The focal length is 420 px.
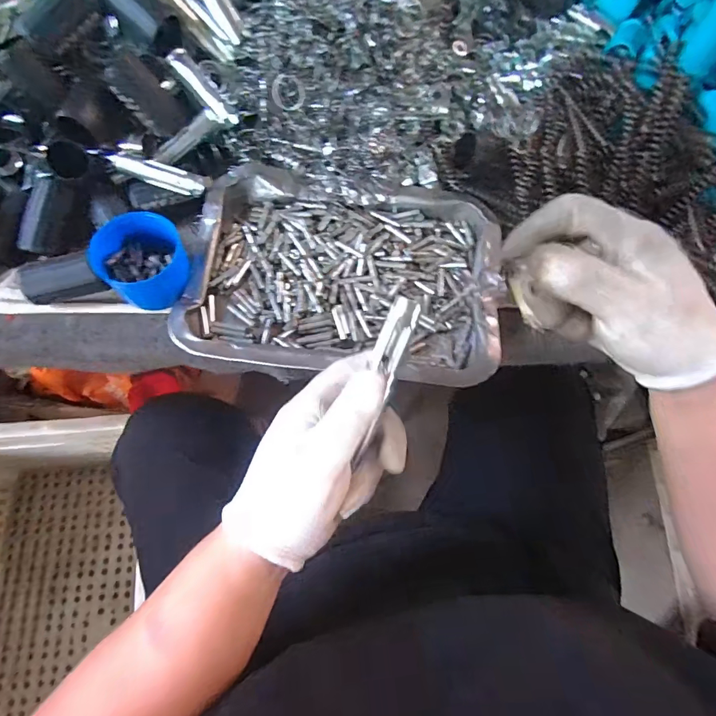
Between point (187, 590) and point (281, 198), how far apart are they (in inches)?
12.41

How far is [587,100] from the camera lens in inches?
14.61

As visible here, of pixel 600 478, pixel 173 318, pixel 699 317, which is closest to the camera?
pixel 699 317

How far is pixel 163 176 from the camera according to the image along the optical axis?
0.36m

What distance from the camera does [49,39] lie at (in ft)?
1.06

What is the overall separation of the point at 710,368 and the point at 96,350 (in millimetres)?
423

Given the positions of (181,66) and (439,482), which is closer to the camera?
(181,66)

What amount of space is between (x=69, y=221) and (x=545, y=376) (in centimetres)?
56.0

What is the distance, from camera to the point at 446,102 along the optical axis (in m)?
0.40

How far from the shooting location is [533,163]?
350mm

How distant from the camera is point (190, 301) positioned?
341 millimetres

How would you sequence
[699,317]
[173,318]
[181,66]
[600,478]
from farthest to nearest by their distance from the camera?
1. [600,478]
2. [181,66]
3. [173,318]
4. [699,317]

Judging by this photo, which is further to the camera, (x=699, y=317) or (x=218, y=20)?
(x=218, y=20)

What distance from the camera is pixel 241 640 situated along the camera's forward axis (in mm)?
244

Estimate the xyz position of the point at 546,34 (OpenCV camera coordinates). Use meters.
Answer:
(0.192, -0.330, 0.425)

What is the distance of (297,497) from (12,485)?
3.181ft

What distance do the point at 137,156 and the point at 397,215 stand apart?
23.4 cm

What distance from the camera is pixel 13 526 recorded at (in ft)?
2.79

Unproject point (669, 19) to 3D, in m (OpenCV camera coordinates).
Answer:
(0.329, -0.358, 0.440)

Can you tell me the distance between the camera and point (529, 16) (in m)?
0.42

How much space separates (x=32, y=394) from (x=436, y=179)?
762 mm

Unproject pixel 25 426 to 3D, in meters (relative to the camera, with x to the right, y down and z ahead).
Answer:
(-0.468, 0.096, 0.588)
